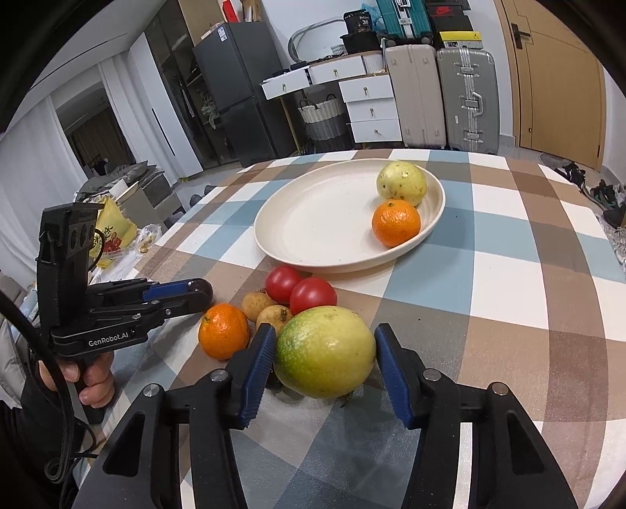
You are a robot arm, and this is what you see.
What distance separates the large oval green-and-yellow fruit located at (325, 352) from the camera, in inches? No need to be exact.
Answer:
The large oval green-and-yellow fruit located at (325, 352) sits about 4 inches away.
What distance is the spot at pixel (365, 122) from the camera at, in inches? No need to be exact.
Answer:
That's 60 inches.
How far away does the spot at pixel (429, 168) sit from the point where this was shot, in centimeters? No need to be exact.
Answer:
31 centimeters, roughly.
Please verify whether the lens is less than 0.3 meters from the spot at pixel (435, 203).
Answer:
Yes.
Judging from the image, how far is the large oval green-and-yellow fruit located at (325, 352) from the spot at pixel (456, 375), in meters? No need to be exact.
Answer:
The distance is about 0.09 meters.
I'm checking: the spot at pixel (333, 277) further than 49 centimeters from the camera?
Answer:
No.
